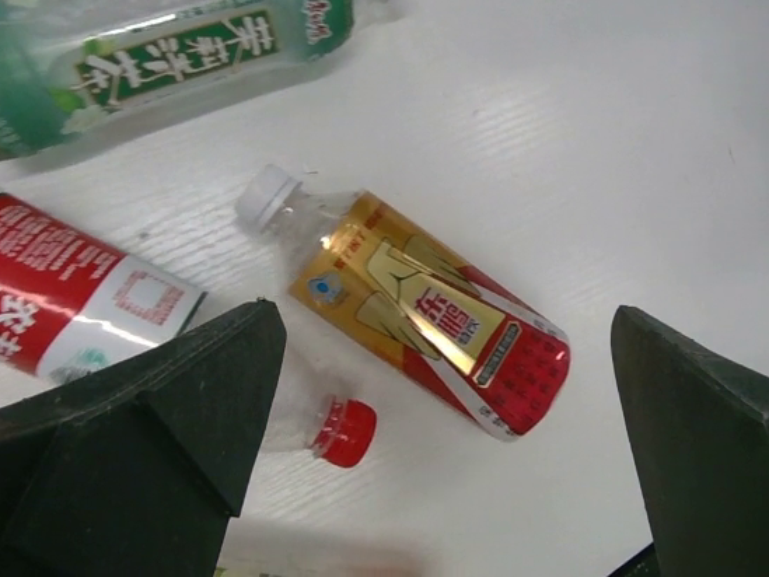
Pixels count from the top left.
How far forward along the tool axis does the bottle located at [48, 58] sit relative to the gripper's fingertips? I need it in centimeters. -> 12.6
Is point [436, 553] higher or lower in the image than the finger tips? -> lower
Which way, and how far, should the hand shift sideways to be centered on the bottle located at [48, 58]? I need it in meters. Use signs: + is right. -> -0.162
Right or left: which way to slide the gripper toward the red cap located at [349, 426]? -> left
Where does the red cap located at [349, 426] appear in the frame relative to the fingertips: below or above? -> below
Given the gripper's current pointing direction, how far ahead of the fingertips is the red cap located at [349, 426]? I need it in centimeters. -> 3.5
